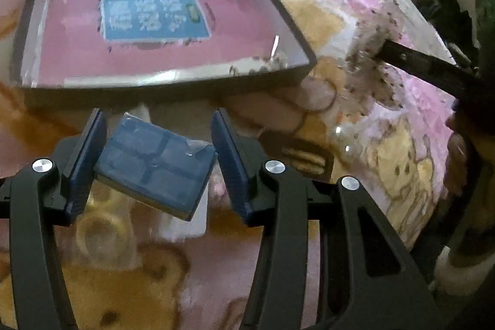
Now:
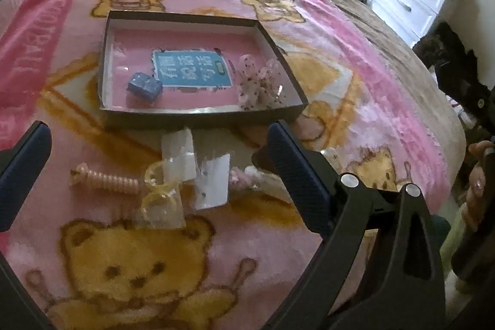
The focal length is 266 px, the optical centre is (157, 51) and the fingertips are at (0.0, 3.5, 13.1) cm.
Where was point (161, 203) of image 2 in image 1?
[103, 232]
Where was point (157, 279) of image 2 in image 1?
out of view
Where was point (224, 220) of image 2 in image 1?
[203, 248]
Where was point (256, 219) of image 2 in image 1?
[251, 242]
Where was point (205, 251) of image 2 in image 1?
[177, 295]
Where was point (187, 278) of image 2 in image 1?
out of view
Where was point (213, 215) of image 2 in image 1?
[187, 242]
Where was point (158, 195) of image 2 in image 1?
[99, 220]
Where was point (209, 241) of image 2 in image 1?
[182, 280]
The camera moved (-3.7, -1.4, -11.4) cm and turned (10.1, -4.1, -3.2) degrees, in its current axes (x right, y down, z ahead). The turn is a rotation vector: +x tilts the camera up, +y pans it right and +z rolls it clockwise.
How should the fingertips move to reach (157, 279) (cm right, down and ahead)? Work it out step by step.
In image 1: out of view, so can't triangulate
Depth: about 18.0 cm
Right of the camera: about 0.0 cm
Down from the camera: about 21.3 cm
From the fingertips = (right, down, depth) - fingertips = (0.0, 21.3, 18.0) - (0.0, 3.5, 13.1) = (0.0, 17.8, 4.9) cm
Would the fingertips close on that exact spot? no
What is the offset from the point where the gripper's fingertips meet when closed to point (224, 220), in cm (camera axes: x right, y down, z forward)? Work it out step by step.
In image 1: (203, 248)
Lens distortion: noticeable, but triangulation still works here
Corrected for the turn = (203, 248) rotated by (-10.1, 4.1, 3.2) degrees = (218, 340)
Shift in y = 340 - 220 = 120 px
Pixels from centre = 340 - 51 = 289 px
Depth = (focal length * move down - pixels from centre * move ahead) / shift = (266 * (-1.4) - 289 * (-11.4)) / 120 = (-372.4 - (-3294.6)) / 120 = 2922.2 / 120 = 24.4 cm
Right of the camera: about 7.4 cm
Down from the camera: about 18.6 cm
From the fingertips = (right, down, depth) - fingertips = (7.4, 18.6, 24.4) - (0.0, 3.5, 13.1) = (7.4, 15.1, 11.3) cm
Would the fingertips close on that exact spot? no
